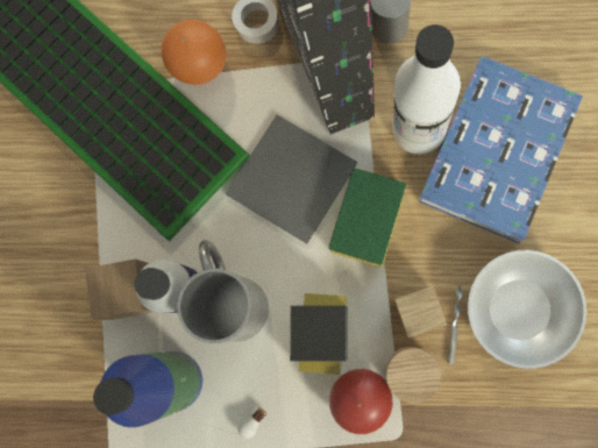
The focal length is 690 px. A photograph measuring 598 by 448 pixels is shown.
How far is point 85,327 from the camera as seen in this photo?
2.537 feet

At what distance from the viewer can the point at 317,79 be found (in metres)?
0.61

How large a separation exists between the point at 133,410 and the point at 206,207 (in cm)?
25.2

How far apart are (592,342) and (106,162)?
56.2 centimetres

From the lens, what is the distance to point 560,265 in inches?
26.92

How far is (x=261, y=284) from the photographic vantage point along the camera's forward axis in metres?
0.76

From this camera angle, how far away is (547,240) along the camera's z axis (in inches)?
28.64

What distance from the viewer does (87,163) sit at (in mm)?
787

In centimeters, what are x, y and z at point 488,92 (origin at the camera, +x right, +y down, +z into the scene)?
(20.5, -14.3, 73.4)

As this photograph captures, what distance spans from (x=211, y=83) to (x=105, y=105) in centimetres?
12.0

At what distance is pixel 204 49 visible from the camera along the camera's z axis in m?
0.74

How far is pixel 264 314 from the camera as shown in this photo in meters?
0.73

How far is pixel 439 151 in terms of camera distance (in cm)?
75.6

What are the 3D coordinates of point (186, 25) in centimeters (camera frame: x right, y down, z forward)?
(-11.9, -21.2, 74.9)

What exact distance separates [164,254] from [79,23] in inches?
11.16

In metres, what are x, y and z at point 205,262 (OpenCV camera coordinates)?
(-0.090, 0.037, 0.676)
